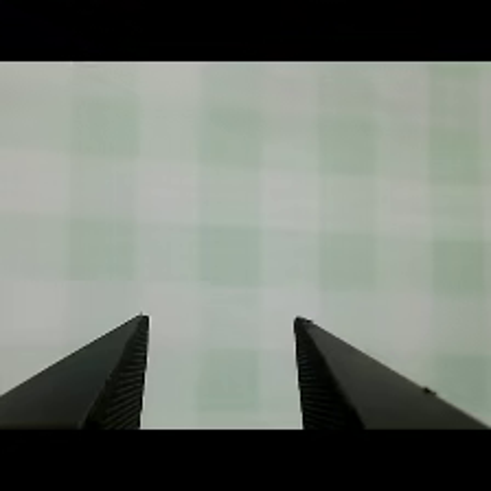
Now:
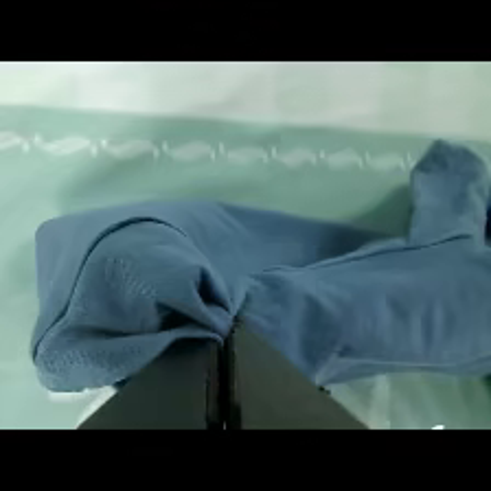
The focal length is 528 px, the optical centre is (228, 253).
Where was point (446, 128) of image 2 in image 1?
out of view
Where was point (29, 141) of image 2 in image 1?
out of view
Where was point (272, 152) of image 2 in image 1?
out of view
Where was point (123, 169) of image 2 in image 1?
out of view
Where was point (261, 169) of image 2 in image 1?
out of view
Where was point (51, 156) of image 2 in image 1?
out of view
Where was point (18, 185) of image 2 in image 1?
out of view
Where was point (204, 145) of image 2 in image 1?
out of view
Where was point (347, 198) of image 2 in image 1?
out of view
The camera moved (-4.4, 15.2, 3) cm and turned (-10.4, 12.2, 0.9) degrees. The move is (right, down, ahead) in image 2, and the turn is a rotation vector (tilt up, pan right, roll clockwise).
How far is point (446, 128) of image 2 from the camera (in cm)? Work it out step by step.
Same point in image 1: out of view, so can't triangulate
Depth ≈ 37.6 cm
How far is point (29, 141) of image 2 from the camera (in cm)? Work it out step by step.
Same point in image 1: out of view, so can't triangulate
Depth ≈ 27.7 cm
